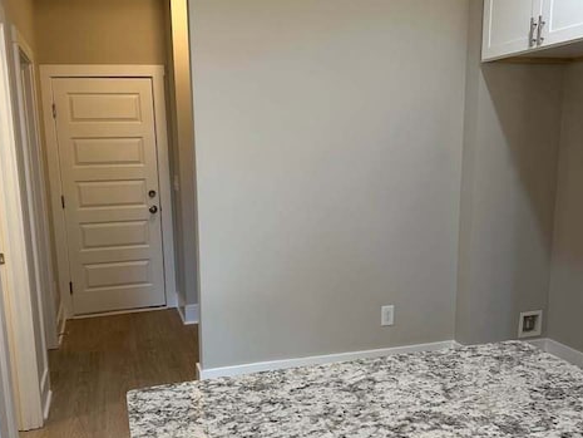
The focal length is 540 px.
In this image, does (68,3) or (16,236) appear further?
(68,3)

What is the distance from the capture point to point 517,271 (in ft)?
11.5

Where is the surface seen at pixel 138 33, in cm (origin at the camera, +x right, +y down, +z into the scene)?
(-128, -154, 454)

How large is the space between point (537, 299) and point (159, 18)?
3.61 metres

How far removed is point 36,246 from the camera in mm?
3335

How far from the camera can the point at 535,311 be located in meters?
3.60

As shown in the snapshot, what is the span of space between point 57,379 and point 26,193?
121 centimetres

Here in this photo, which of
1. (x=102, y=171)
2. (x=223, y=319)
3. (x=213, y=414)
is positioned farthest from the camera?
(x=102, y=171)

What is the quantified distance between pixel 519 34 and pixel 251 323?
2.11 metres

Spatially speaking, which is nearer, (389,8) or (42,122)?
(389,8)

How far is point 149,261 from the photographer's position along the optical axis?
4.81 metres

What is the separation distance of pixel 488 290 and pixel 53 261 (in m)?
3.34

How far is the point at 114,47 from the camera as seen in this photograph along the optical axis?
4.48m

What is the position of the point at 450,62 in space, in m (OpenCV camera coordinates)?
(0.93, -0.92, 3.36)

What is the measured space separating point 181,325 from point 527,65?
3052mm

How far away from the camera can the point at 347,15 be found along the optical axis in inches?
123

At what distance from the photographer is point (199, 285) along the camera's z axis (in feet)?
10.0

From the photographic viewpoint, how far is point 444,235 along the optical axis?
3.49 meters

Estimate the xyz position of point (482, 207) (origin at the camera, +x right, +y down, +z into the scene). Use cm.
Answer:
(114, -6, 339)

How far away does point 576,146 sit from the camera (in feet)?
11.1

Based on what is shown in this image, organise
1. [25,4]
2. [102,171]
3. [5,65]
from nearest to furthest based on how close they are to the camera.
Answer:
[5,65], [25,4], [102,171]

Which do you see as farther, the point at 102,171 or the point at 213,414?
the point at 102,171

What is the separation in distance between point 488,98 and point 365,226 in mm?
1015
